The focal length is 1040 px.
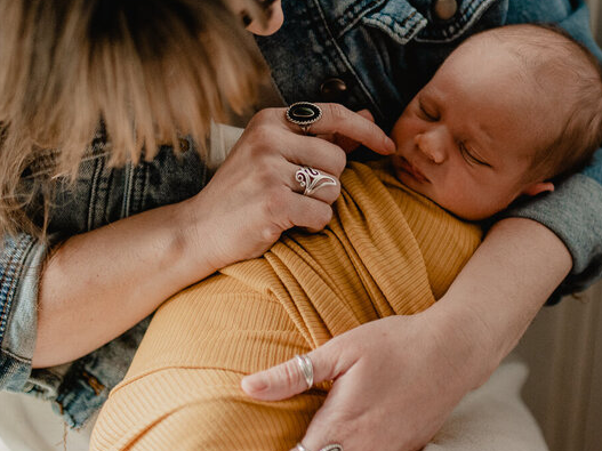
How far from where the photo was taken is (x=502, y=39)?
2.83ft

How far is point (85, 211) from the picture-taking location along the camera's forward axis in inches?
34.4

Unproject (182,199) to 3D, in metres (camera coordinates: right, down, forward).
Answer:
(-0.10, -0.02, 0.90)

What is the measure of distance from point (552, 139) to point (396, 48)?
171 millimetres

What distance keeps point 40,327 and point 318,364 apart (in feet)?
0.74

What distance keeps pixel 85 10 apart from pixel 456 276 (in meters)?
0.43

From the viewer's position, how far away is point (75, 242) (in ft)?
2.80

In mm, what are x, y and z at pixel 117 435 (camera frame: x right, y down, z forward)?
(-124, 144, 755)

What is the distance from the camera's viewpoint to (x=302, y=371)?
0.74 metres

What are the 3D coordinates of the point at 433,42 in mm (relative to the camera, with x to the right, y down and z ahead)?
(118, -163, 922)

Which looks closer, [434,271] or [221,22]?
[221,22]

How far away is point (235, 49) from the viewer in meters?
0.61

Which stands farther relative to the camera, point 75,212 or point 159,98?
point 75,212

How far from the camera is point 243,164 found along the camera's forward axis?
32.5 inches

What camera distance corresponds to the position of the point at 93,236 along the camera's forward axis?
85 cm

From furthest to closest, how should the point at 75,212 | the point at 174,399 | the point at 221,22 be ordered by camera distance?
the point at 75,212
the point at 174,399
the point at 221,22

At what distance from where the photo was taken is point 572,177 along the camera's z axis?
2.96 feet

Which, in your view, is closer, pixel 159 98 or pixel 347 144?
pixel 159 98

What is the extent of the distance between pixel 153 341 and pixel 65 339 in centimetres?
9

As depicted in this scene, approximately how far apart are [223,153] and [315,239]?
0.14 m

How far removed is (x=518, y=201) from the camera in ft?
3.03

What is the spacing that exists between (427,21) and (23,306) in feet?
1.31

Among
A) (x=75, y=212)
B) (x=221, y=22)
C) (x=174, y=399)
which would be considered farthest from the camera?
(x=75, y=212)
